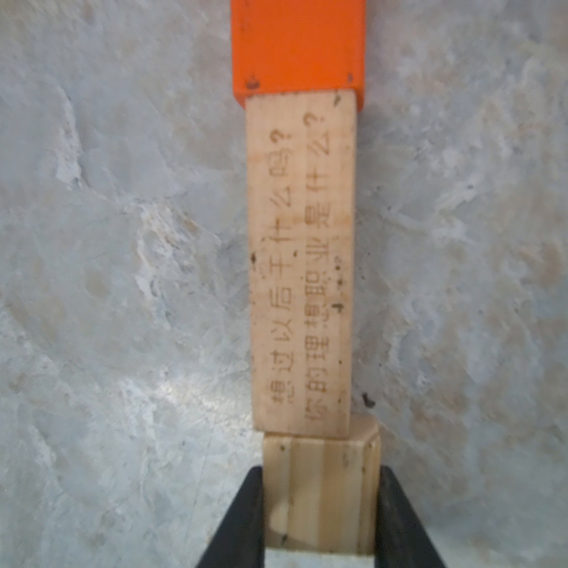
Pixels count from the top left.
[request] Give the horizontal offset in the image from the fingertips to the orange brick at (296, 46).
[reply] left by 0.7 centimeters
[request] Tool tip moves 4 centimeters along its heading. Still short of the orange brick at (296, 46) afterwards? (Y/N)
[reply] N
[request] What's the distance between the gripper's fingertips and the short tan block at (322, 493)?
[reply] 1.2 centimeters
[request] What's the vertical misalignment between the gripper heading and the orange brick at (296, 46), seen in the wrist cam?
[reply] up by 10.1 centimeters
